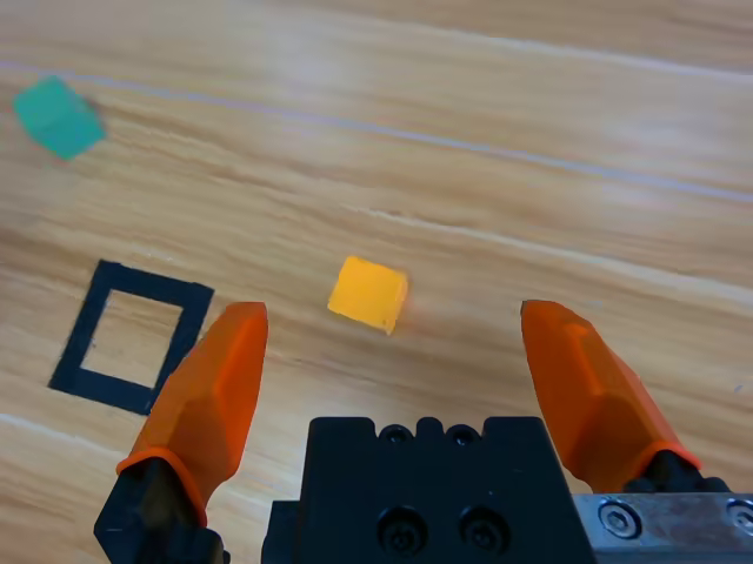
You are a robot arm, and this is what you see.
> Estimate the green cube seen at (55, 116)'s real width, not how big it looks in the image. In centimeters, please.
4.9 cm
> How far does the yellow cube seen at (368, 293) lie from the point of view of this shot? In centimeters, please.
29.2 cm
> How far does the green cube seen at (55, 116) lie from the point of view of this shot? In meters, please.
0.351 m
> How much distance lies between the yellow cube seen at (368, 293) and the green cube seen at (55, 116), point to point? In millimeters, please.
284 mm
